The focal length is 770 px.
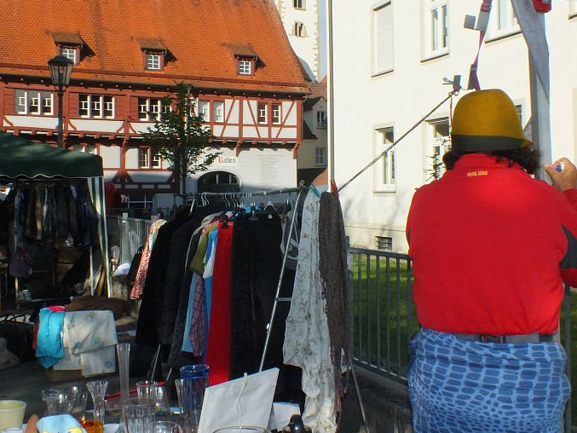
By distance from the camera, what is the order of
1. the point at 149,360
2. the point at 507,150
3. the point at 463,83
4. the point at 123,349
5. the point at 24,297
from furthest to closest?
1. the point at 463,83
2. the point at 24,297
3. the point at 149,360
4. the point at 123,349
5. the point at 507,150

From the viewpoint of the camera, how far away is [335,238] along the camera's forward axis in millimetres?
4274

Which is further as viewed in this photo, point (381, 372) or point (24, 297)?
point (24, 297)

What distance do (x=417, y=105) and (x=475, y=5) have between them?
2946mm

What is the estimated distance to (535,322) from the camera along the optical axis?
2.34 meters

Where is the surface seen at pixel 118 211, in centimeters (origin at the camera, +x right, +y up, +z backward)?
(-499, 14, -2258)

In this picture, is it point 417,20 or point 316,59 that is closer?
point 417,20

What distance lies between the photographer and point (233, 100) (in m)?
42.1

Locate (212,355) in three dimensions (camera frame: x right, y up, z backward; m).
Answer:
(-0.49, -0.88, -4.98)

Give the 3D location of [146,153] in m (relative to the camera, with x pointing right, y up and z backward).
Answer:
(-7.28, 3.20, -39.15)

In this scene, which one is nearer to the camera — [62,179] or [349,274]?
[349,274]

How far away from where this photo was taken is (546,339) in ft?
7.94

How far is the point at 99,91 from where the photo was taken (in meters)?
39.0

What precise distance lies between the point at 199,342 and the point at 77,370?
2.53m

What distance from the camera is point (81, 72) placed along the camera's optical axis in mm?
38439

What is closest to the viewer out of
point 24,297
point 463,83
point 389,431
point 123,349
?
point 123,349

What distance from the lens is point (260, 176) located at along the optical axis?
4173 centimetres

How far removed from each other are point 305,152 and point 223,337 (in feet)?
163

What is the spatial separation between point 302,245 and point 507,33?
1181cm

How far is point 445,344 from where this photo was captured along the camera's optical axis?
8.02 feet

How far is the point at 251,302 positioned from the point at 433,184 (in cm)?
242

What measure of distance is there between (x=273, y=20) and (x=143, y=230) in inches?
1462

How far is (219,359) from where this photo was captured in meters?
4.94
